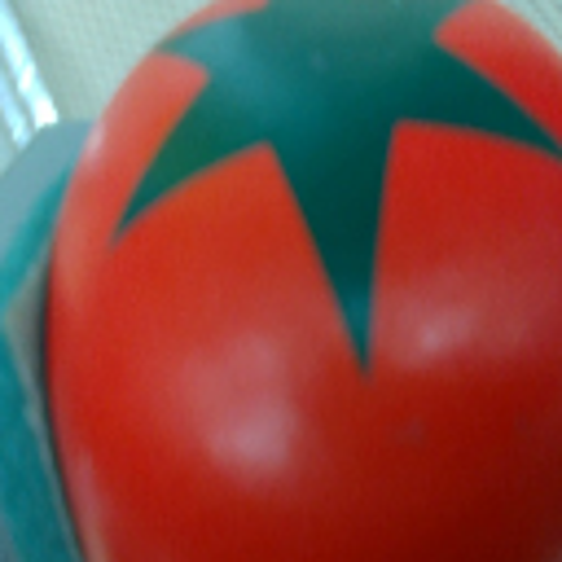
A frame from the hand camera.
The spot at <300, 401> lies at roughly 4cm from the camera.
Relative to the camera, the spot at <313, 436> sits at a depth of 4cm.
